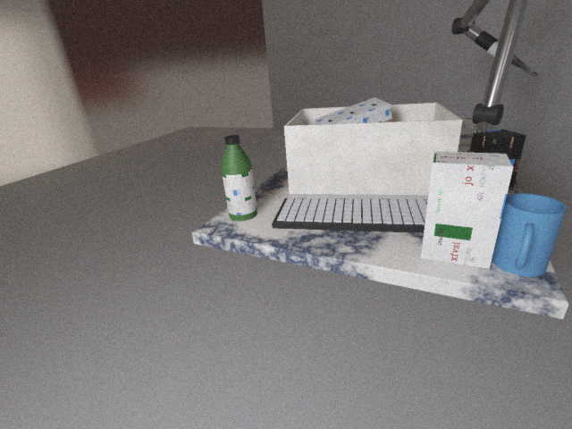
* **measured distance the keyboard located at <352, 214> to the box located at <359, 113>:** 294mm
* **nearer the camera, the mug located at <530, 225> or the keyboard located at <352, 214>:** The mug
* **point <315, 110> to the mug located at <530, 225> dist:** 677mm
